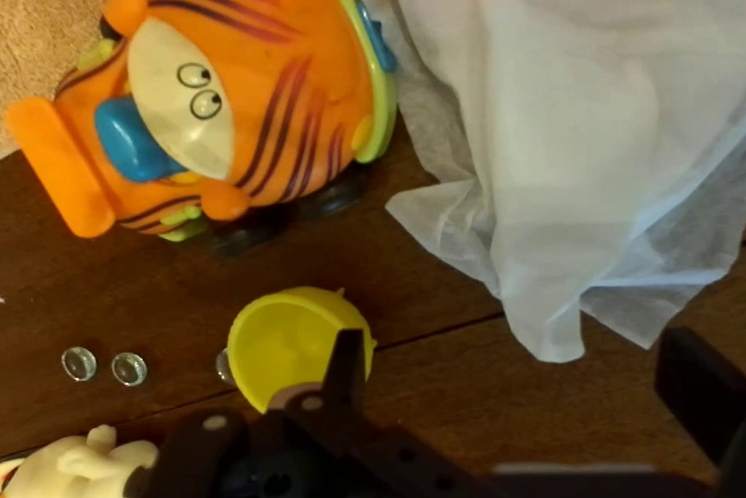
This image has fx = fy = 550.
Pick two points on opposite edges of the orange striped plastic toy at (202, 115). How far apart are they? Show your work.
Real span ≈ 13.1 cm
Edges: (5, 122), (394, 109)
Span in the image = √((394 − 5)² + (122 − 109)²) = 389 px
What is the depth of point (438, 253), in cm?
20.2
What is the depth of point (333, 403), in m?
0.116
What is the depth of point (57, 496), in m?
0.274
